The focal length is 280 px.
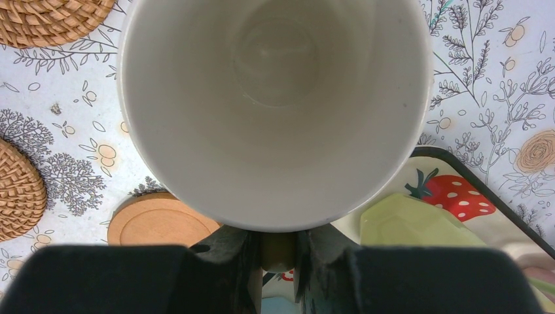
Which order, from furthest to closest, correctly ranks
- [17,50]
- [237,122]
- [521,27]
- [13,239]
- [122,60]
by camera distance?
1. [13,239]
2. [521,27]
3. [17,50]
4. [237,122]
5. [122,60]

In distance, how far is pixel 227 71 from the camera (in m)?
0.14

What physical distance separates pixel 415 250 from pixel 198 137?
0.08 m

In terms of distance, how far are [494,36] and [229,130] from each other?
0.18 metres

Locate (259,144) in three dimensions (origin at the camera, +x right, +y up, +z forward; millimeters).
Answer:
(-9, 7, 123)

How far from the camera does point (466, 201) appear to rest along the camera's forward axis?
0.24 metres

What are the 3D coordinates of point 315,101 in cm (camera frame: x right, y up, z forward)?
(1.8, 3.0, 14.7)

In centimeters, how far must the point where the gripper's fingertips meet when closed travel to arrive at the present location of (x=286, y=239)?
4.4

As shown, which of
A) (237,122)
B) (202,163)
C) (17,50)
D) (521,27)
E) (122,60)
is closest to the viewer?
(122,60)

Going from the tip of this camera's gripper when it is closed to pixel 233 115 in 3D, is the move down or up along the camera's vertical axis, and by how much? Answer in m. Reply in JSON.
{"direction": "up", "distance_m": 0.039}

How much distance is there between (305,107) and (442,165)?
0.12 meters

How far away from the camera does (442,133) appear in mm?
211

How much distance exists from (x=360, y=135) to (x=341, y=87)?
33 mm

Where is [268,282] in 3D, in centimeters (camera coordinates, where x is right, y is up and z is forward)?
(-1.1, -11.2, 25.9)

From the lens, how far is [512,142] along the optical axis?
0.22 m

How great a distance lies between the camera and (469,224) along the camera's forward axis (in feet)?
0.84

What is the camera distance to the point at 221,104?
129 millimetres

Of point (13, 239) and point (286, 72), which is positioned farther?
point (13, 239)

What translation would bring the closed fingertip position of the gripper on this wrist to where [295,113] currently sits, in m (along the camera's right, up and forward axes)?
(0.009, 0.044, 0.004)

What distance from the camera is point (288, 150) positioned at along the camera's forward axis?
122 millimetres

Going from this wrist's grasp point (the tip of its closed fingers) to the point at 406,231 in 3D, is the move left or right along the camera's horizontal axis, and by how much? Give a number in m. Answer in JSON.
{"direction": "right", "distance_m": 0.082}

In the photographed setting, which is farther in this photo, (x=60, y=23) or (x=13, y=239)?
(x=13, y=239)

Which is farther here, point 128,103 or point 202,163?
point 202,163

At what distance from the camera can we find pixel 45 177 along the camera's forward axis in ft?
0.63

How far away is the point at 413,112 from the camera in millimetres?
81

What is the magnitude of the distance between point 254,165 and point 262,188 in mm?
13

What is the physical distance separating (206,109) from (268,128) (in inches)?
1.38
